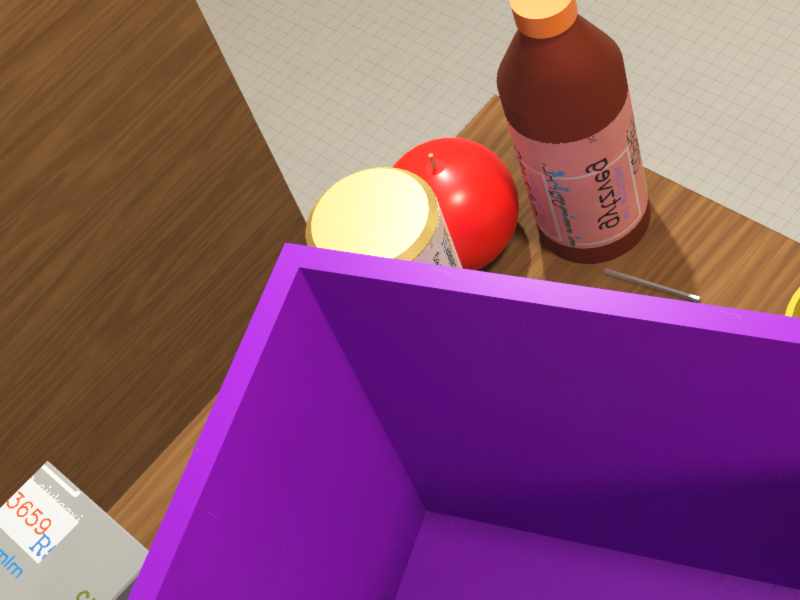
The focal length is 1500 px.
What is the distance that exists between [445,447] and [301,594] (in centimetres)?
9.9

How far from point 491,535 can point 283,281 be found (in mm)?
221

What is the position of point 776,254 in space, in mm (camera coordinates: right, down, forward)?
(199, -24, 794)

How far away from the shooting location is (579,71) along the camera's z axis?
2.336ft

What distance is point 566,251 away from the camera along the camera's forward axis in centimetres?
81.7

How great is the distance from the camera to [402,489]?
2.369ft

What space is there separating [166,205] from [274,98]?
89.8cm

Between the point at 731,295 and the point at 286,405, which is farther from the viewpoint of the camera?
the point at 731,295

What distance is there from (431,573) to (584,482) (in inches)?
4.38

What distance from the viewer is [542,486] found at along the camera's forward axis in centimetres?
68.5

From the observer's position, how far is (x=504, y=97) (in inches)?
28.98

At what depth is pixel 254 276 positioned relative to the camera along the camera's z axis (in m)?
1.367

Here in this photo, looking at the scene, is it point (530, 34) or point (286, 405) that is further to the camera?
point (530, 34)

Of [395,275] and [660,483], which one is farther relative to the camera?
[660,483]

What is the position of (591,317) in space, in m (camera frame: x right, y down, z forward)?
(0.069, 0.006, 0.543)

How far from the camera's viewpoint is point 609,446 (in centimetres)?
62.7

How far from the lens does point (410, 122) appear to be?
2022 mm
